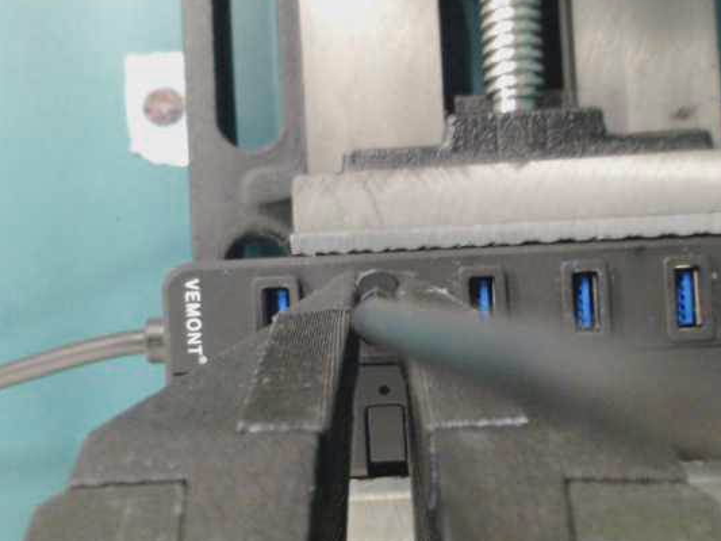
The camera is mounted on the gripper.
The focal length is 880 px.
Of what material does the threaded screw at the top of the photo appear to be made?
Metal

Is it the case that the spot at (117,161) is closer to the camera than the fixed hub @ (632,256)?
no

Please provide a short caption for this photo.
Gripper holding a cable at a USB hub

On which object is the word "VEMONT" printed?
On the black USB hub

Distance from camera to the spot at (145,99) minus distance to the spot at (464,118): what is it?
2.1 inches

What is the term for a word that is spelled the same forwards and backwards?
Such a word is called a palindrome.

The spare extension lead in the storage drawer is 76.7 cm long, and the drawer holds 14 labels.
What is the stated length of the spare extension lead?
The stated length of the spare extension lead is 76.7 cm.

